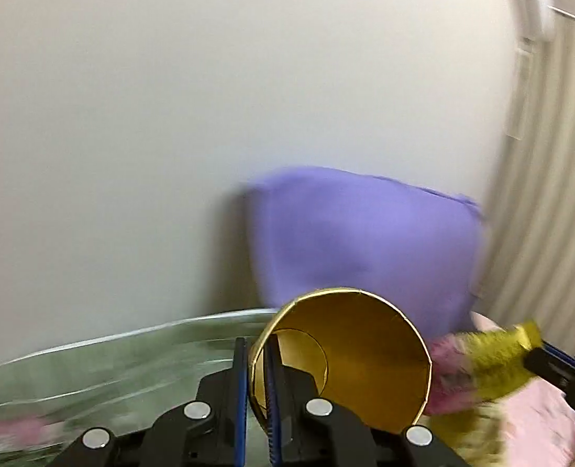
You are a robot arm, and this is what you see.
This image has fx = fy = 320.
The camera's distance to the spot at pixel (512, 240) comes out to one hundred ninety-seven centimetres.
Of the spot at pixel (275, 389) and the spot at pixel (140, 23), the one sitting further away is the spot at pixel (140, 23).
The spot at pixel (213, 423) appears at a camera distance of seven centimetres.
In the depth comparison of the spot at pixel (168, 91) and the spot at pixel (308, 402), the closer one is the spot at pixel (308, 402).
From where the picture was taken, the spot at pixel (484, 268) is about two hundred nineteen centimetres away.
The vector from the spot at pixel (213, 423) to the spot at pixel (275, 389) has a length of two centimetres.
